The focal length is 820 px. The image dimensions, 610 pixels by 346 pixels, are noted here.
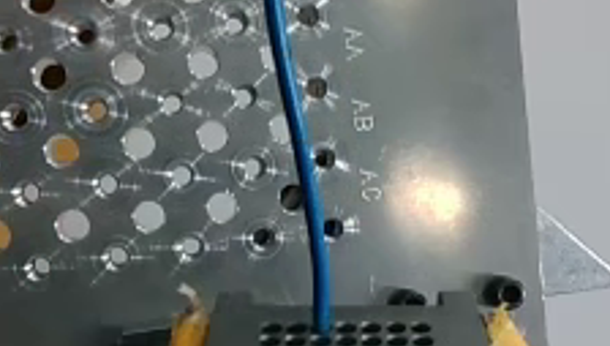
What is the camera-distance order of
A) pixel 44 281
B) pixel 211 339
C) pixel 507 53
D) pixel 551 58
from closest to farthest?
1. pixel 211 339
2. pixel 44 281
3. pixel 507 53
4. pixel 551 58

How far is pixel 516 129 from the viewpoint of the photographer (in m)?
0.241

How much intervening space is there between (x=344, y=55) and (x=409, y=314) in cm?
12.4

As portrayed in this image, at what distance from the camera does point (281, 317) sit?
12.3cm

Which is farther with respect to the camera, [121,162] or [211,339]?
[121,162]

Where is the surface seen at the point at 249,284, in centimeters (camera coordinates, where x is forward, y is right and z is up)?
(22.9, -1.6, -3.1)

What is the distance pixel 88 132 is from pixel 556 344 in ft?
0.540

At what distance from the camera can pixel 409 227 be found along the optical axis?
0.774ft

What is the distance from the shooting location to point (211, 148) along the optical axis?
22.7 centimetres

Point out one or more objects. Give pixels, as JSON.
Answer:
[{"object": "blue cable", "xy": [290, 93]}]

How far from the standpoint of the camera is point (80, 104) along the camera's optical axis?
0.222 m

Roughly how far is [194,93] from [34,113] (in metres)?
0.042

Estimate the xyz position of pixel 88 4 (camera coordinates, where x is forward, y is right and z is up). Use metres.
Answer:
(0.222, -0.057, 0.044)

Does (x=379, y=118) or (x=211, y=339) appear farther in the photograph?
(x=379, y=118)

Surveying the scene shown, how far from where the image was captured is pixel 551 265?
25.9cm

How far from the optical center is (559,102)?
0.888ft

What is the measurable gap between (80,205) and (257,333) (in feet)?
0.384

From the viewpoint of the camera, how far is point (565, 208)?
10.62 inches
